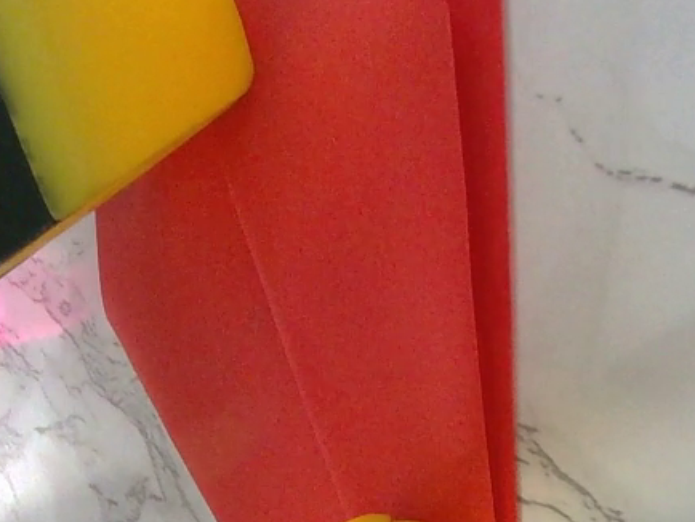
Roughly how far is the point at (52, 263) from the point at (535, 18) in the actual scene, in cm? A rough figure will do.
It comes to 13 centimetres.

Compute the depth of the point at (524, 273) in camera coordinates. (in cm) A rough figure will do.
About 8 centimetres.

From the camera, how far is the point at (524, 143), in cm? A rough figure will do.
Estimated at 8 centimetres.

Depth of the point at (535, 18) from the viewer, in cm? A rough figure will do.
The camera is 7 centimetres from the point at (535, 18).

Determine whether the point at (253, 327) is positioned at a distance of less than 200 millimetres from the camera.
Yes

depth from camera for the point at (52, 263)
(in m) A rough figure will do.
That's 0.16 metres.

